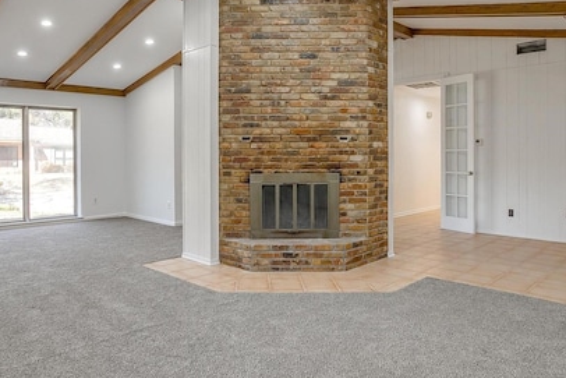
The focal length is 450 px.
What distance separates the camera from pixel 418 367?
273cm

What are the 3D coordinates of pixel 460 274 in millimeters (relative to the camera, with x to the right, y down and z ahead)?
(1773, 850, 4820)

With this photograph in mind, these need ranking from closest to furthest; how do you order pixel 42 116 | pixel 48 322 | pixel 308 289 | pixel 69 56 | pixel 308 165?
pixel 48 322 → pixel 308 289 → pixel 308 165 → pixel 69 56 → pixel 42 116

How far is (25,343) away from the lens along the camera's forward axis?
285cm

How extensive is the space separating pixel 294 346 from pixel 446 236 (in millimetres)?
4637

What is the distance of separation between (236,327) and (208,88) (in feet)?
8.58

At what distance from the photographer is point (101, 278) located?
4.42 m

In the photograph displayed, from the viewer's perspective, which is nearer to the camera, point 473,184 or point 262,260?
point 262,260

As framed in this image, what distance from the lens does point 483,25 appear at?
6551mm

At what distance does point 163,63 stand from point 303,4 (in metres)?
3.73

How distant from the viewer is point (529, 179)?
6.84 meters

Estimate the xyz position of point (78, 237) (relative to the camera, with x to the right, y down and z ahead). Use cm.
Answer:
(-312, 74, 657)

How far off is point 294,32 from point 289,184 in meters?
1.64

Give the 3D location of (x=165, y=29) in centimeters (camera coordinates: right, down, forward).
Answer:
(-173, -233, 630)

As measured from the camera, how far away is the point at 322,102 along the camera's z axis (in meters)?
4.87

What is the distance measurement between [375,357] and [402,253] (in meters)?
3.07

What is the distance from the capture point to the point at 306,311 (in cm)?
359

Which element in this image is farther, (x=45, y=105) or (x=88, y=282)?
(x=45, y=105)

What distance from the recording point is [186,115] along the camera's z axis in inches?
199

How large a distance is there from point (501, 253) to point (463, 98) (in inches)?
106

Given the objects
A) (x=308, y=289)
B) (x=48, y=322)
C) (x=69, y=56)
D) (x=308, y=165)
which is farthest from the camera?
(x=69, y=56)

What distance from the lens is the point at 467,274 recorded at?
190 inches

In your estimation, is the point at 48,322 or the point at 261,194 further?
the point at 261,194
